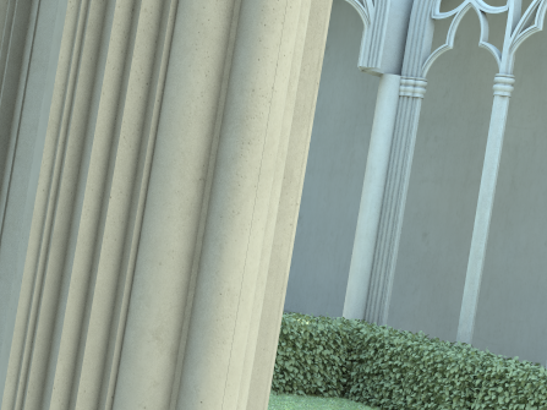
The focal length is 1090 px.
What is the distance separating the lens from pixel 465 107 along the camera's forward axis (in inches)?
756

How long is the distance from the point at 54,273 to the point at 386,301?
39.3 feet

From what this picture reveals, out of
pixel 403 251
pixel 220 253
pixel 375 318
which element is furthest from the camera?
pixel 403 251

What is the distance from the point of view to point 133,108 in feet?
7.46

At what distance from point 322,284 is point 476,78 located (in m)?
5.06

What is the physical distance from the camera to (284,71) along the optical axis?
2.27 metres

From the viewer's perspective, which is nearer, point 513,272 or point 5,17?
point 5,17

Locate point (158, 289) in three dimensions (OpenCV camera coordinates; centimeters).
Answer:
(-24, 17, 224)

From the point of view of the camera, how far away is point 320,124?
2223 centimetres

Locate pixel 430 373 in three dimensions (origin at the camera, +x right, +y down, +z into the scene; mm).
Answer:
(1639, 1788, 11848)

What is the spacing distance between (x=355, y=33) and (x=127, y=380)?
1998 centimetres

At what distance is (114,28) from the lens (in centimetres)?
226

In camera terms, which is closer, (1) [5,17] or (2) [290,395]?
(1) [5,17]

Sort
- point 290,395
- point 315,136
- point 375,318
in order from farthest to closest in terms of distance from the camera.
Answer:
point 315,136 > point 375,318 > point 290,395

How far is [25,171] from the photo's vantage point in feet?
8.28

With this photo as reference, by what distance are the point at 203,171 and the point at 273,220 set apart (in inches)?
8.7

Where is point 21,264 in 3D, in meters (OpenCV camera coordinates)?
(-0.54, 0.13, 2.27)

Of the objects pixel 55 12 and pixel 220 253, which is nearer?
pixel 220 253

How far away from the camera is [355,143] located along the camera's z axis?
21.3m

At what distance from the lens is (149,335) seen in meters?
2.24

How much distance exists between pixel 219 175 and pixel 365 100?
63.0 ft

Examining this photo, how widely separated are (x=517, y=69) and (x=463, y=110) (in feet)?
4.08

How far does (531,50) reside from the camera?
59.9 feet
